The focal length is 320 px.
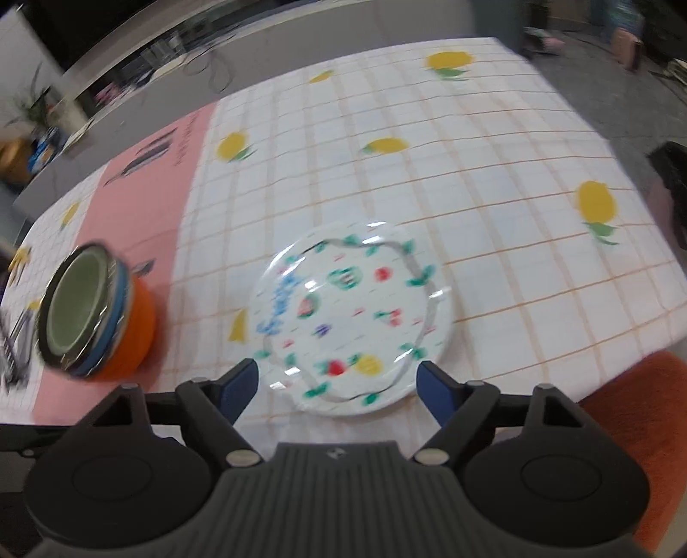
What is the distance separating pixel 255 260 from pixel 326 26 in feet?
4.443

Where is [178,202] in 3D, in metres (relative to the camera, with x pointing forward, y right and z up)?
(0.365, -0.207, 0.112)

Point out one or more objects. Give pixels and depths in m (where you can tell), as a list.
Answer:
- orange seat (636, 429)
- lemon-print tablecloth (472, 172): 0.275 m

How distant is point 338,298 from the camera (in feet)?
0.747

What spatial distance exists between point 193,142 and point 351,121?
259mm

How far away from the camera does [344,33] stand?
109.0 centimetres

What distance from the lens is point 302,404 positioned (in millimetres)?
194

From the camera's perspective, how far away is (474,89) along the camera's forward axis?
336 mm

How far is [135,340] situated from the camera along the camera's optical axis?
22.5cm

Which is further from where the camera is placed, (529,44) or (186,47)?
(186,47)

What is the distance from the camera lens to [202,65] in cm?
109.4

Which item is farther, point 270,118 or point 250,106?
point 250,106

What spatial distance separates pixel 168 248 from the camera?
0.331 metres

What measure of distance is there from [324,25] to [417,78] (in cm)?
110.2

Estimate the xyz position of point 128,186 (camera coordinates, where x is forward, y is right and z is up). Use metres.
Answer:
(0.434, -0.354, 0.171)

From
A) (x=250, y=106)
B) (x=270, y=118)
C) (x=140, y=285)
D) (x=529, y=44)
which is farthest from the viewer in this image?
(x=529, y=44)

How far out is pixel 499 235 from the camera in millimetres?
240

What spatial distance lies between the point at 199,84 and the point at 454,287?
60.28 inches
